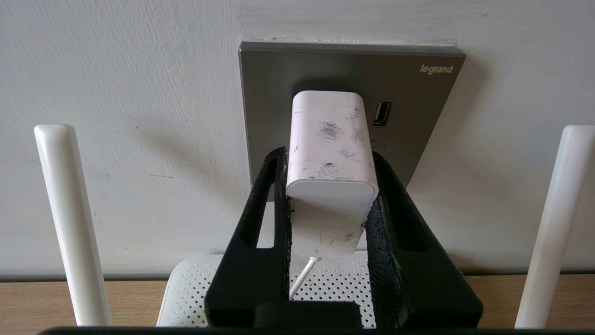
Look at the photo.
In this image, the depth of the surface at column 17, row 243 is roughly 20.6 centimeters.
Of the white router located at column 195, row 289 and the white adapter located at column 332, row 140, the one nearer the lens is the white adapter.
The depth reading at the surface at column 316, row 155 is 10.2 centimeters.
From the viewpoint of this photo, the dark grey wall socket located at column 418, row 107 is 13.1 centimeters away.
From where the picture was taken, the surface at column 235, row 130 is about 14.8 centimeters away.
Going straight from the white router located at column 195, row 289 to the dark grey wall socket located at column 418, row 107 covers 17.6 centimeters.
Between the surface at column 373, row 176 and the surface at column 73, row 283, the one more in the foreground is the surface at column 373, row 176.
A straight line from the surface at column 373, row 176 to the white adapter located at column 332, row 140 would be 1.9 centimeters long.
